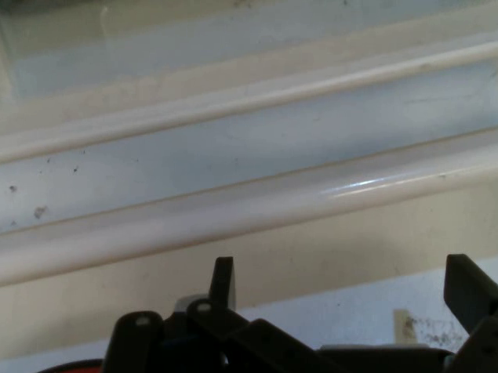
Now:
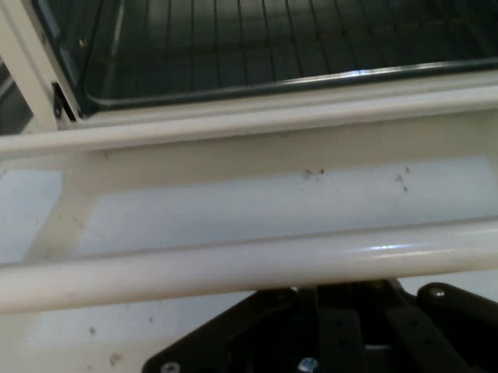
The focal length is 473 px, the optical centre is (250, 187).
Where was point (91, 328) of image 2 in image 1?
[12, 188]
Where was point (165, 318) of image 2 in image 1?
[93, 169]
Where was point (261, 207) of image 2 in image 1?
[189, 46]
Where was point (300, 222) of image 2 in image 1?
[233, 56]
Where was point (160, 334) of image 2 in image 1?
[88, 185]
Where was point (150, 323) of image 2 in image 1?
[76, 175]
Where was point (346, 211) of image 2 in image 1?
[282, 39]
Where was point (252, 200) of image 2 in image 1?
[178, 40]
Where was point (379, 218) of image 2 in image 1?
[317, 41]
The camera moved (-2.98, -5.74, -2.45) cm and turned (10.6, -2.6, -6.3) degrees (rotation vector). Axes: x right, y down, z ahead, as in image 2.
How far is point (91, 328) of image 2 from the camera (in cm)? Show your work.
Match in image 1: (12, 188)
Lens distortion: small
Without the rotation = (12, 188) rotated by (-10.6, 2.6, 6.3) degrees = (32, 250)
Disparity in y = 250 − 328 = -78 px
Pixels from centre = 250 − 187 = 63 px
Depth = (focal length × move down − pixels from centre × move ahead) ÷ disparity = (473 × (-5.74) − 63 × (-2.45)) ÷ (-78) = (-2715.02 − (-154.35)) ÷ (-78) = -2560.67 ÷ (-78) = 32.8 cm
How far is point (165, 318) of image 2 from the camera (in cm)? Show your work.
Match in image 1: (93, 169)
Lens distortion: small
Without the rotation = (93, 169) rotated by (-10.6, 2.6, 6.3) degrees = (114, 241)
Disparity in y = 241 − 318 = -77 px
Pixels from centre = 241 − 187 = 54 px
Depth = (focal length × move down − pixels from centre × move ahead) ÷ disparity = (473 × (-5.74) − 54 × (-2.45)) ÷ (-77) = (-2715.02 − (-132.3)) ÷ (-77) = -2582.72 ÷ (-77) = 33.5 cm
